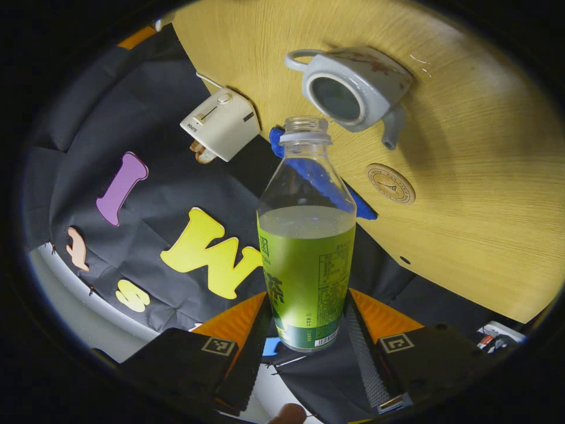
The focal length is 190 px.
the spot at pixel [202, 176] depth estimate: 57 centimetres.
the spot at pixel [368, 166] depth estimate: 29 centimetres.
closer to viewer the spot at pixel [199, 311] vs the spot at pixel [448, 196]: The spot at pixel [448, 196].
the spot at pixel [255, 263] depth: 64 centimetres.
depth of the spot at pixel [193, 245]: 61 centimetres.
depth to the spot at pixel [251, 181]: 58 centimetres.
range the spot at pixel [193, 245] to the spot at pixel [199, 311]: 39 centimetres.
